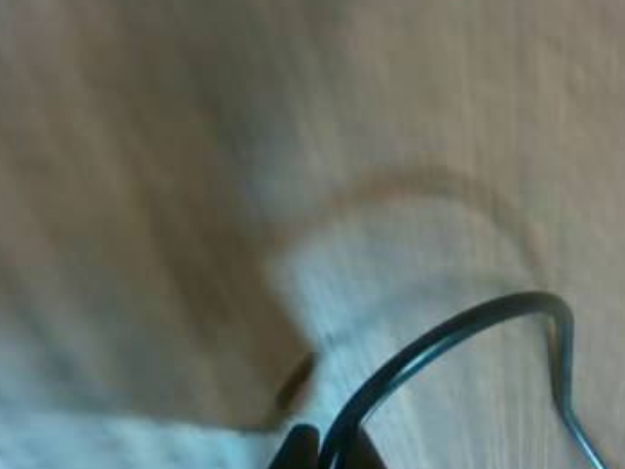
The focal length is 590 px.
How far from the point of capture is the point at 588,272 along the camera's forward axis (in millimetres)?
118

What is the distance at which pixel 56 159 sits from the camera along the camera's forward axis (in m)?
0.062

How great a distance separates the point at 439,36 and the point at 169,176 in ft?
0.125

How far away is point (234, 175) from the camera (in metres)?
0.072

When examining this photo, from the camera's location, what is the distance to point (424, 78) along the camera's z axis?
7.6 centimetres

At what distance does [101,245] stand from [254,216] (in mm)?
19

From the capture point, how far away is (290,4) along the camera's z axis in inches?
2.51

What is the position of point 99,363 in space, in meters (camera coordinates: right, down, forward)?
(-0.028, 0.017, 0.078)

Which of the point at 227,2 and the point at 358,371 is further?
the point at 358,371

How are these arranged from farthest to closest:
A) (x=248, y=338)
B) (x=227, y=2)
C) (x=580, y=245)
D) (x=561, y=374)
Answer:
(x=561, y=374)
(x=580, y=245)
(x=248, y=338)
(x=227, y=2)

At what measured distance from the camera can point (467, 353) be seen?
113 millimetres

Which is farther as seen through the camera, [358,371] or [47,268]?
[358,371]

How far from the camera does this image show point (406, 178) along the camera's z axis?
8.4 cm

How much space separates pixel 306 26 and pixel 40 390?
5.6 cm

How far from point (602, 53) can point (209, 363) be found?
2.98 inches

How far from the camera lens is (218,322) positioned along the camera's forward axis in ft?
0.270

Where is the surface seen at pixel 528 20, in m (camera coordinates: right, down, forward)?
(0.030, -0.029, 0.079)

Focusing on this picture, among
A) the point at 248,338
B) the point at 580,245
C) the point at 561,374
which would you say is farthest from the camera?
the point at 561,374

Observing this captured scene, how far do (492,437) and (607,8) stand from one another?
98mm

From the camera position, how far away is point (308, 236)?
0.268 feet

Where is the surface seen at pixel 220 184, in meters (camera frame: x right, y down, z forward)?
(-0.011, -0.006, 0.071)

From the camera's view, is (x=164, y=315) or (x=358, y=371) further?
(x=358, y=371)

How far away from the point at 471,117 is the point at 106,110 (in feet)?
0.161
